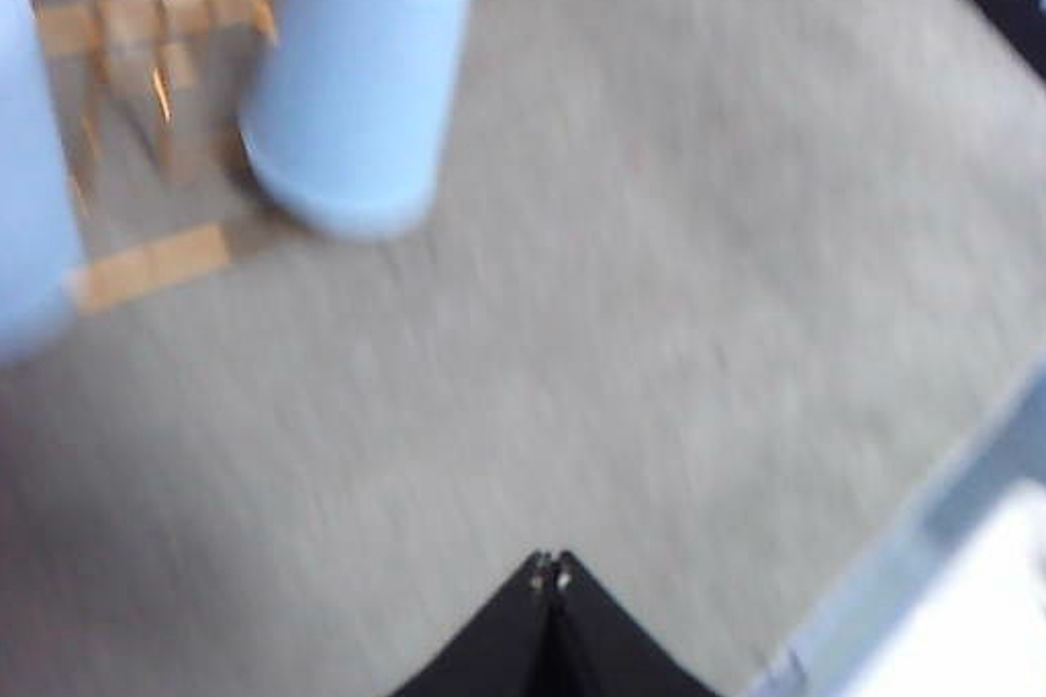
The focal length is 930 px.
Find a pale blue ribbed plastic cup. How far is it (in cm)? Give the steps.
Position in the image: (352, 97)
Edges: (272, 47), (455, 81)
Span in the image = √((455 - 272)² + (81 - 47)²) = 186 px
True span ≈ 7.0 cm
Depth = focal length × true span / span in the image = 930 × 7.0 / 186 = 35.0 cm
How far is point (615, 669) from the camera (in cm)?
9.5
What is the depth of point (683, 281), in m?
0.524
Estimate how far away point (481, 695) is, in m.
0.089
